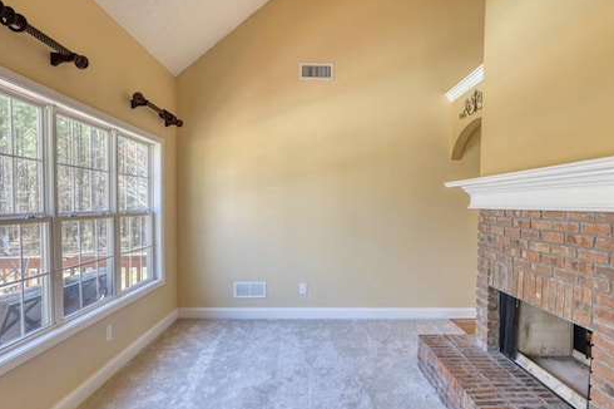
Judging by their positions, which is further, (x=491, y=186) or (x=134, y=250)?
(x=134, y=250)

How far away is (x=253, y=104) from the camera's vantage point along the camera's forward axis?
419 centimetres

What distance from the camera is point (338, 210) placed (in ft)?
13.8

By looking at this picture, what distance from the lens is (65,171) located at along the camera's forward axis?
248 centimetres

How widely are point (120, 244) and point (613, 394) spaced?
3.56 m

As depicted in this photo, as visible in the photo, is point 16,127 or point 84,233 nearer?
point 16,127

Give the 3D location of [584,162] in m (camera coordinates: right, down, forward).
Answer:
(1.27, -0.19, 1.51)

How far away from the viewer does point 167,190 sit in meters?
3.99

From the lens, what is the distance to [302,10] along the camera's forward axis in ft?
13.5

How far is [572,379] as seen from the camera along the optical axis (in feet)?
6.86

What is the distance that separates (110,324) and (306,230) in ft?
7.31

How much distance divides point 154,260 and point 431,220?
10.9ft

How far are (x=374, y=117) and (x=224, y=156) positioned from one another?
1.90 meters

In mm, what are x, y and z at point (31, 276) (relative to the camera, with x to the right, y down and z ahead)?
(-1704, 451, 2144)

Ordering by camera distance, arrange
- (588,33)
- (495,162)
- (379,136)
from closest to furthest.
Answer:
1. (588,33)
2. (495,162)
3. (379,136)

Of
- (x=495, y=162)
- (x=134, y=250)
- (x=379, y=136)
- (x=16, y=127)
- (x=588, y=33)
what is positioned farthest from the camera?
(x=379, y=136)

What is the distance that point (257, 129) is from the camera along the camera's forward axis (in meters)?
4.20

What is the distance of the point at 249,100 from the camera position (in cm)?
418

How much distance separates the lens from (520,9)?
2.28m

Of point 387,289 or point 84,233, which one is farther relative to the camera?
point 387,289

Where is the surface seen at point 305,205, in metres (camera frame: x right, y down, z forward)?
(-0.02, 0.01, 4.20)

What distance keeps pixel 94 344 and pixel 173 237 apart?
1674mm

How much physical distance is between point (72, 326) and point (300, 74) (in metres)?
3.38
